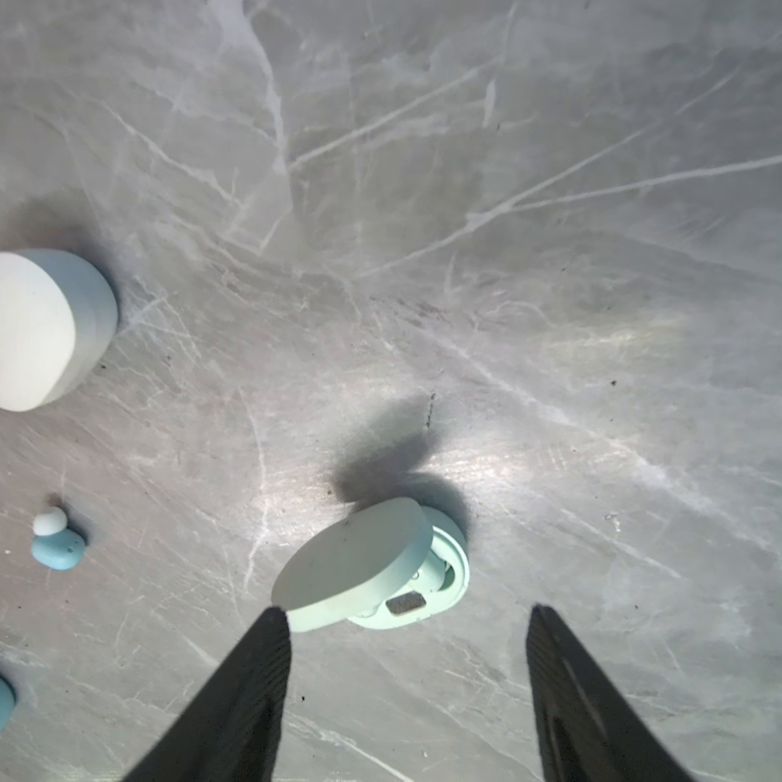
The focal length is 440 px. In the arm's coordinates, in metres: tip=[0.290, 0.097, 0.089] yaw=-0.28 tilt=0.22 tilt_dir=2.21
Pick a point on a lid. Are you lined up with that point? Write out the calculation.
Lid: at (359, 560)
Going straight down, the gripper lands at: (438, 447)
Offset right in the picture ≈ -0.020 m
Offset up in the picture ≈ -0.017 m
Picture right, in the arm's axes = (cos(yaw), sin(yaw)) = (cos(-0.28), sin(-0.28)) = (0.961, -0.276)
Picture up, in the arm's axes = (-sin(yaw), cos(yaw)) = (0.276, 0.961)
Move = offset right × picture right + offset up × picture up = -0.020 × (0.961, -0.276) + (-0.017) × (0.276, 0.961) = (-0.024, -0.011) m
New position = tip + move = (0.290, 0.097) + (-0.024, -0.011) = (0.266, 0.086) m
Length of the move = √((-0.024)² + (-0.011)²) = 0.026 m
Lined up (within 0.02 m)? 0.026 ≥ 0.02, so no
